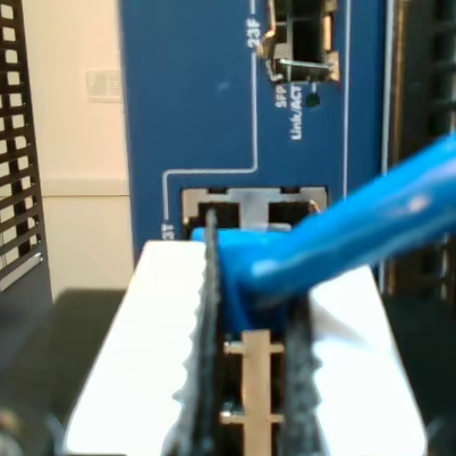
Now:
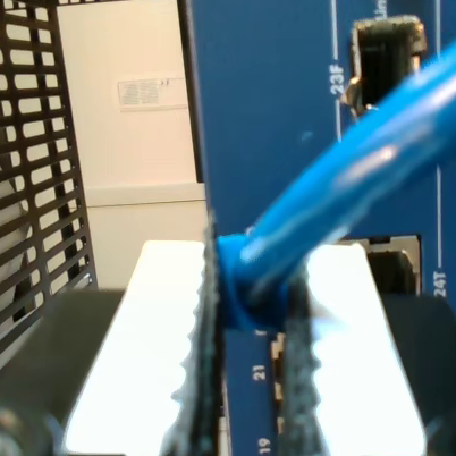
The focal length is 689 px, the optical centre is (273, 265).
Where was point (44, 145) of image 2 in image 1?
[0, 120]
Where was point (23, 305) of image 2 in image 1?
out of view
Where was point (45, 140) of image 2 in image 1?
[2, 114]
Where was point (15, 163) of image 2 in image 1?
out of view
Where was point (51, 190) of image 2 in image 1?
[5, 164]
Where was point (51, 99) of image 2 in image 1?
[10, 74]
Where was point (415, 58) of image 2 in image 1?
[327, 17]
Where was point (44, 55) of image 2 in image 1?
[5, 30]
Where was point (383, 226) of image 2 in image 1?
[293, 175]
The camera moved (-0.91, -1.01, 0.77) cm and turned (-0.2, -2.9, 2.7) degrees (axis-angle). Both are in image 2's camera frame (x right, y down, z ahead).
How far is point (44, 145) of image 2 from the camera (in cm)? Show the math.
In image 1: (0, 120)
Lens distortion: small
With the camera's turn undone = (0, 120) rotated by (0.2, 2.9, -2.7) degrees = (33, 132)
Parallax in y = 132 - 145 = -13 px
Pixels from centre = 132 - 265 = -133 px
Depth = (focal length × move down - pixels from centre × move ahead) / parallax = (689 × (-1.01) - (-133) × 0.77) / (-13) = (-695.89 - (-102.41)) / (-13) = -593.48 / (-13) = 45.7 cm
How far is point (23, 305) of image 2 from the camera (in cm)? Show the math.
In image 1: out of view, so can't triangulate
Depth ≈ 39.8 cm
